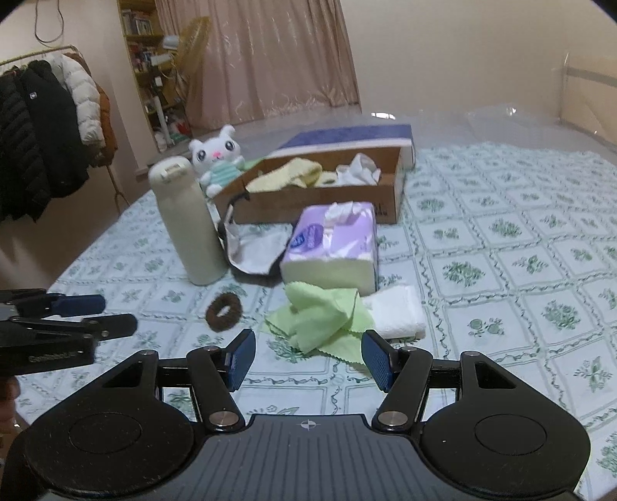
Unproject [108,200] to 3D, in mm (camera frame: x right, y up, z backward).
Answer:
(-1224, 405, -1444)

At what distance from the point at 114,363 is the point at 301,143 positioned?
2.197ft

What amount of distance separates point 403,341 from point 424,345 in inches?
0.80

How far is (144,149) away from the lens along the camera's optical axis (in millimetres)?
1652

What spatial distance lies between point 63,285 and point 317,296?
640 mm

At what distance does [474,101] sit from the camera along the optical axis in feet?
3.657

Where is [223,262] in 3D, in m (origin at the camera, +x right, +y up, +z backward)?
(-0.124, 0.006, -0.419)

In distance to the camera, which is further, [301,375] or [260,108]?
[260,108]

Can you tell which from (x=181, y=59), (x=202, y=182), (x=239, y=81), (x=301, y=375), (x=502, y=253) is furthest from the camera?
(x=239, y=81)

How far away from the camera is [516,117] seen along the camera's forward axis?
91.0cm

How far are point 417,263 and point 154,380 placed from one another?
1.082 feet

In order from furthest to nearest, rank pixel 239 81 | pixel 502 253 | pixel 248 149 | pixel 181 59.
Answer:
pixel 239 81
pixel 181 59
pixel 248 149
pixel 502 253

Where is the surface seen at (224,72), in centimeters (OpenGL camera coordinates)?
(-65.2, 152.6, -183.6)

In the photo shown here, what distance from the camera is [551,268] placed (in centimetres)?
27.1

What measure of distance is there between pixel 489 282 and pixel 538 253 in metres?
0.109

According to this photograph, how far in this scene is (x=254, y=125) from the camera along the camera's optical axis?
181.7 cm

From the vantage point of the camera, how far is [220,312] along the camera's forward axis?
347 mm

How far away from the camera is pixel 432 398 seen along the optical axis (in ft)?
0.628

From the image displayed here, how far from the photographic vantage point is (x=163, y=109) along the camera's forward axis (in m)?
1.546

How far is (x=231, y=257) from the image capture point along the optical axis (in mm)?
376

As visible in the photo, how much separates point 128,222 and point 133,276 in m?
0.326

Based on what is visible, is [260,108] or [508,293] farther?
[260,108]

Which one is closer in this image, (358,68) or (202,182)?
(202,182)
